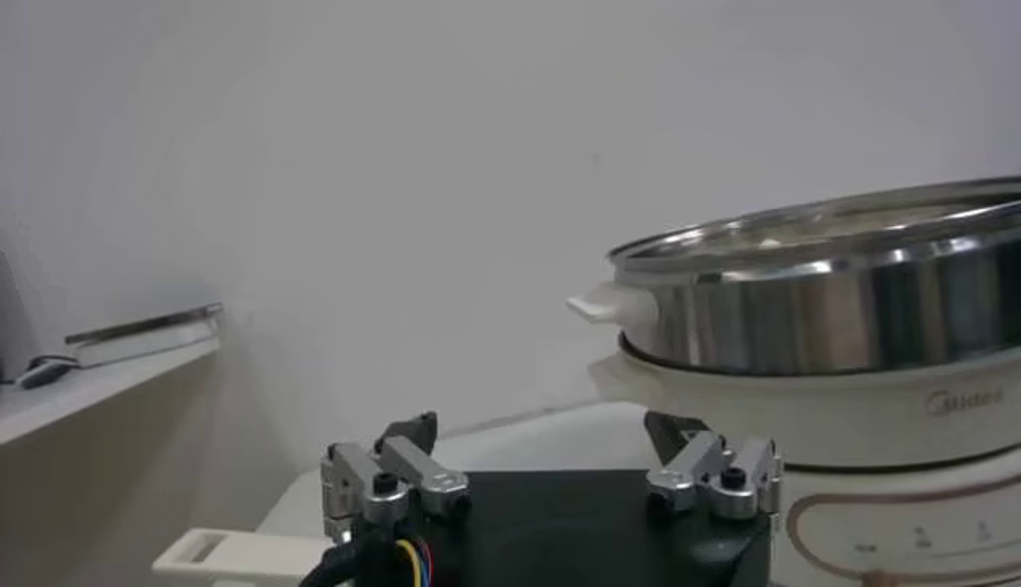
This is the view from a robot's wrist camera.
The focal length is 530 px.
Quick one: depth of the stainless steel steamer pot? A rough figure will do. 0.25m
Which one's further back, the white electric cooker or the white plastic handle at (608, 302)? The white plastic handle
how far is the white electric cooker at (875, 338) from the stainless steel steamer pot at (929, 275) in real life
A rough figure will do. 0.04m
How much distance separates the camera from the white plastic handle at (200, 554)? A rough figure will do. 0.35m
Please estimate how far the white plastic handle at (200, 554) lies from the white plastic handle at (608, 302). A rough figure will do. 0.32m
